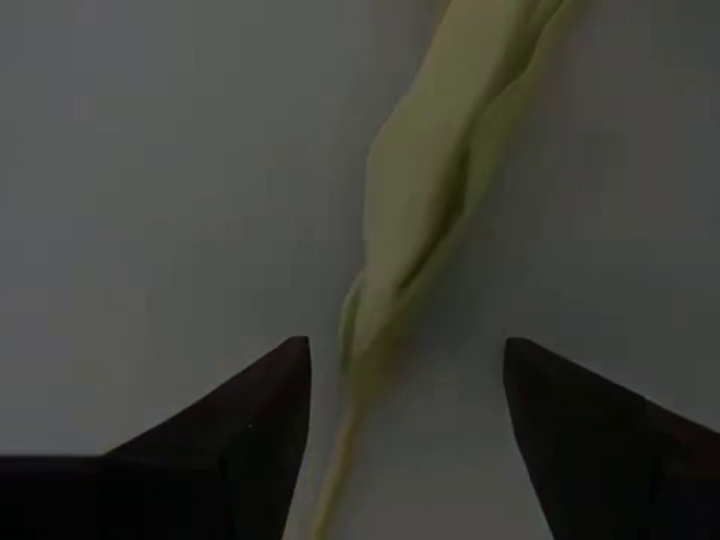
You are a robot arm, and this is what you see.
The distance separating the flower stem at x=437, y=165 from the fingertips is 42 millimetres.
